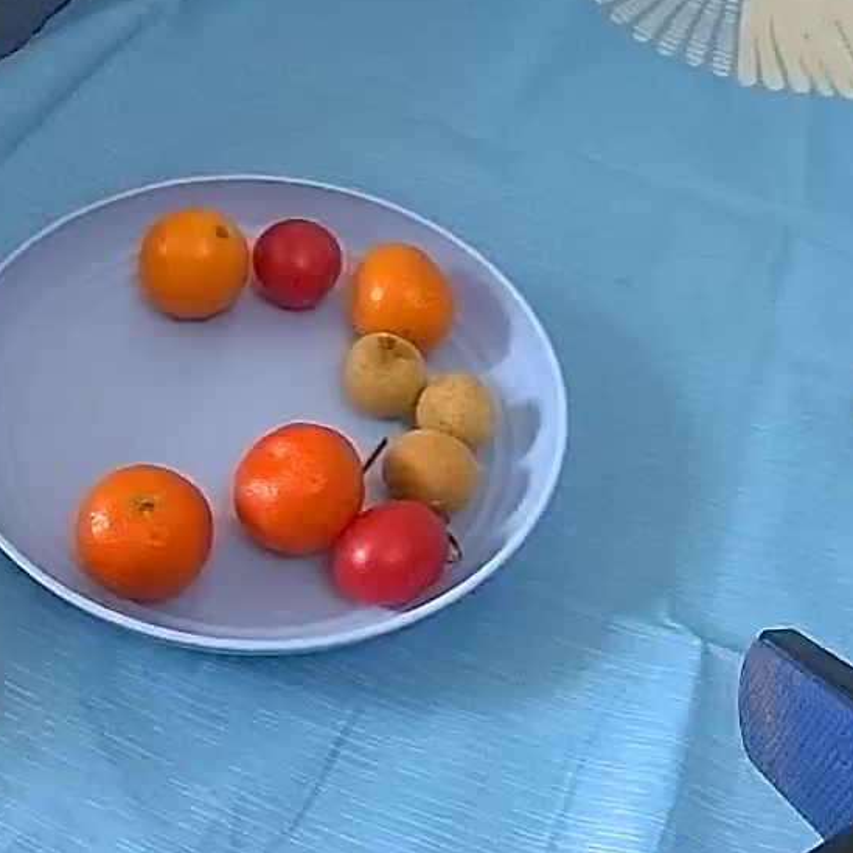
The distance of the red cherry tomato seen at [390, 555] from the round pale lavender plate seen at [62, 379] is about 127 mm.
